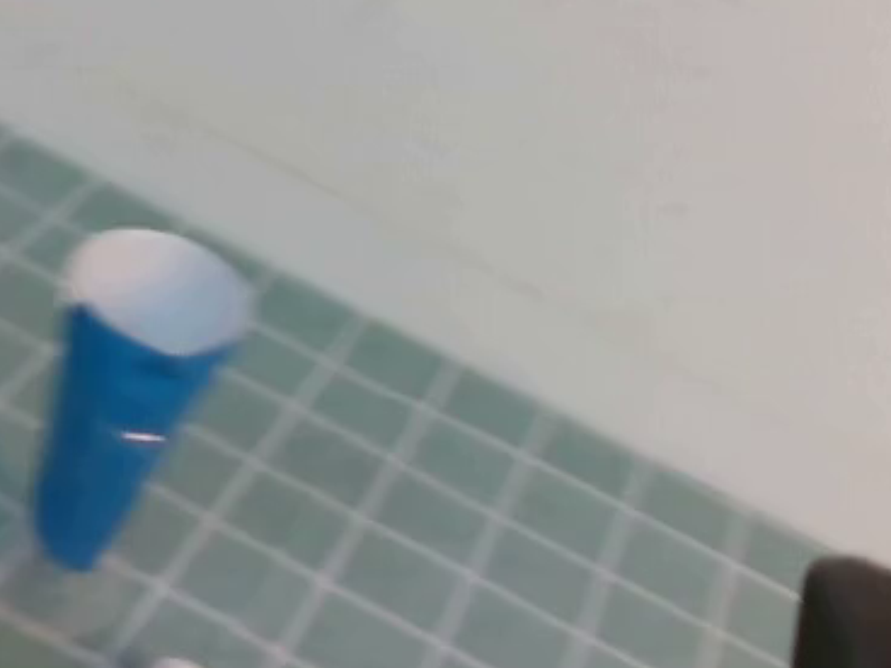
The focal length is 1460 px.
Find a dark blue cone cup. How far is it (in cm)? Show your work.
Location: (156, 311)
Edge pixels: (36, 484), (191, 241)
Span in pixels = √((191 - 36)² + (484 - 241)²) = 288 px
Real span ≈ 9.2 cm
Distance from the camera = focal length × real span / span in pixels = 1460 × 9.2 / 288 = 46.6 cm
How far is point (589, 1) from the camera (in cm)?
59.2
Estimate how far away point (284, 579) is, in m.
0.53
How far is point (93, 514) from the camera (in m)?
0.46
